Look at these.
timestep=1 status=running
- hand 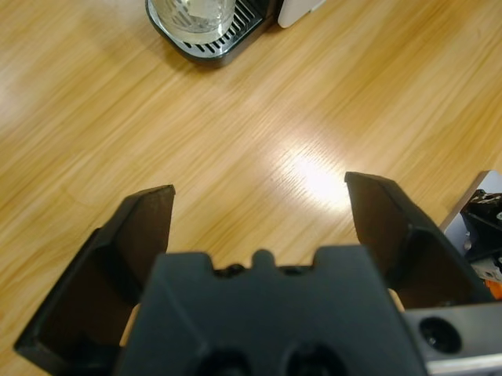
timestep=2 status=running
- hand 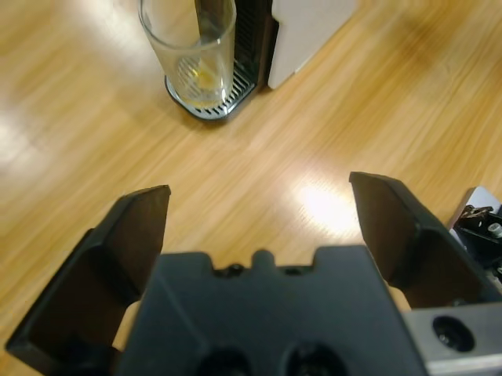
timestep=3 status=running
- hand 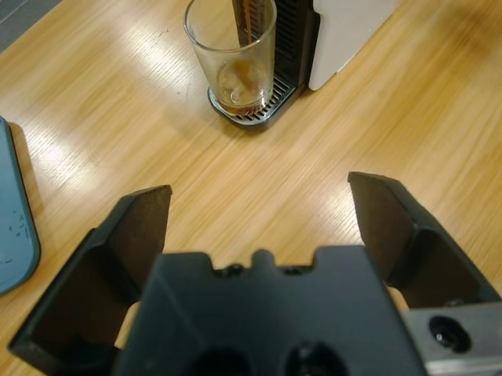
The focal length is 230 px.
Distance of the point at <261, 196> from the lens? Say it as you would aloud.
Two hundred fifty-one millimetres

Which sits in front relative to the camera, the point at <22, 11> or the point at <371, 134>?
The point at <371, 134>

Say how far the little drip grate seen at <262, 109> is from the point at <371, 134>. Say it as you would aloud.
One hundred twenty-four millimetres

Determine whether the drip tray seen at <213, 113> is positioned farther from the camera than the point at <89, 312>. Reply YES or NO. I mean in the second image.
YES

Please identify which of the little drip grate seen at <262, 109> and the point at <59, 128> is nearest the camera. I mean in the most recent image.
The little drip grate seen at <262, 109>

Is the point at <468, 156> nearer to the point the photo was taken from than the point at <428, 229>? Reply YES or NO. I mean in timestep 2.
NO

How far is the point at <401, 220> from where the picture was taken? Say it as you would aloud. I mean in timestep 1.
Seventy-eight millimetres

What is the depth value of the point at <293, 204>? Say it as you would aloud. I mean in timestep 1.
Two hundred thirty-one millimetres

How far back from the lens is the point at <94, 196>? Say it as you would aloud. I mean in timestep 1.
Two hundred one millimetres

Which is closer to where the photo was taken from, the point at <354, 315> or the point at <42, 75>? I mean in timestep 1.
The point at <354, 315>

